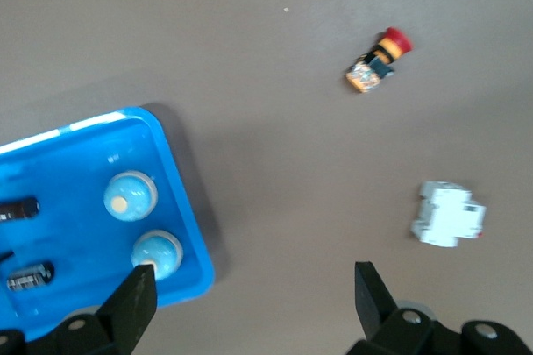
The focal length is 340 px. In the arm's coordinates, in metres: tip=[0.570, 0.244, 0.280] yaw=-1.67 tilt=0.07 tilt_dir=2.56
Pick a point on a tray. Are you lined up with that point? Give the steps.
Tray: at (63, 166)
Spot straight below the gripper: (273, 153)
Error right in the image ≈ -0.279 m
Error up in the image ≈ -0.015 m
Image right, in the arm's axes = (cos(yaw), sin(yaw)) = (cos(-1.67), sin(-1.67)) = (-0.099, -0.995)
Image up, in the arm's axes = (-sin(yaw), cos(yaw)) = (0.995, -0.099)
Move = error right × image right + error up × image up = -0.279 × (-0.099, -0.995) + (-0.015) × (0.995, -0.099) = (0.013, 0.279) m
Goal = tip + move = (0.570, 0.244) + (0.013, 0.279) = (0.583, 0.523) m
Length of the move = √(0.013² + 0.279²) = 0.279 m
Lined up (within 0.02 m)? 0.279 ≥ 0.02, so no
